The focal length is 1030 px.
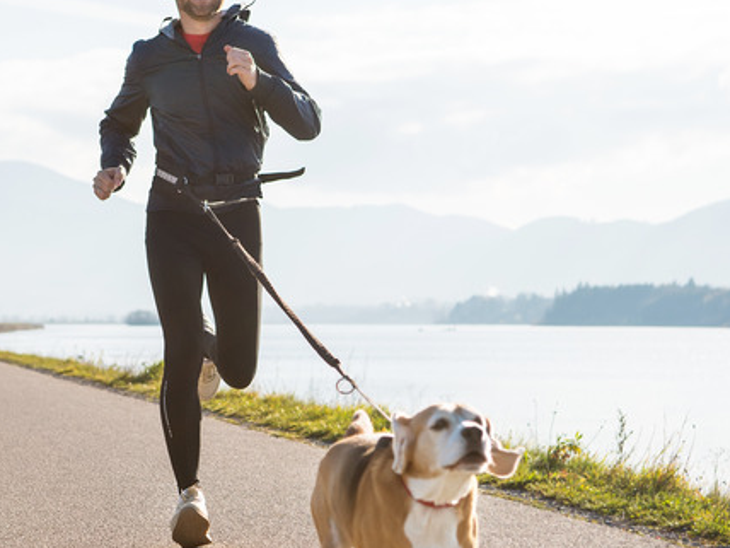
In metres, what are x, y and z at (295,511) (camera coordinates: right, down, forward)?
(-0.40, 1.38, 5.97)

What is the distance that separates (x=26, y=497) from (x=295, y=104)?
347 cm

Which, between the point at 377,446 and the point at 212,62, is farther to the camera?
the point at 212,62

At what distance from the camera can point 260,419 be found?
11.3 meters

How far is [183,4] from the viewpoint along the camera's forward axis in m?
4.71

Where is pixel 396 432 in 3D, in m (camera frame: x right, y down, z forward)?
(0.08, 0.42, 2.72)

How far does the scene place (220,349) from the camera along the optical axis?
5014 millimetres

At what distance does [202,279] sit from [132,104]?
38.0 inches

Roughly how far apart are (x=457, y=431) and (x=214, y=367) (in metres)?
3.20

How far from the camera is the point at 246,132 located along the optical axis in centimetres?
487

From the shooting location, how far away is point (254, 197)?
195 inches

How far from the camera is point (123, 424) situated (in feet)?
35.5

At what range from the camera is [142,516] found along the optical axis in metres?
5.81

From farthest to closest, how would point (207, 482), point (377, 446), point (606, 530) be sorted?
1. point (207, 482)
2. point (606, 530)
3. point (377, 446)

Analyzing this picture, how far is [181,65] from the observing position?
4.77 meters

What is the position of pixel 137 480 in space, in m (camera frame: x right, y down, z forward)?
(-1.60, 1.45, 7.13)

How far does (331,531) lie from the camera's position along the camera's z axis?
3.34 m

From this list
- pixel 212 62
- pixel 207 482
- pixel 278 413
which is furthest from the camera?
pixel 278 413

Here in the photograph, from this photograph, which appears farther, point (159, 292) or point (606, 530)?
point (606, 530)

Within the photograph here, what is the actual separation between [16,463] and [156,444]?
4.71 feet

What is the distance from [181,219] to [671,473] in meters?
4.07

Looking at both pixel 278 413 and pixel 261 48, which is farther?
pixel 278 413

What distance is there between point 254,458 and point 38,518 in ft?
8.74
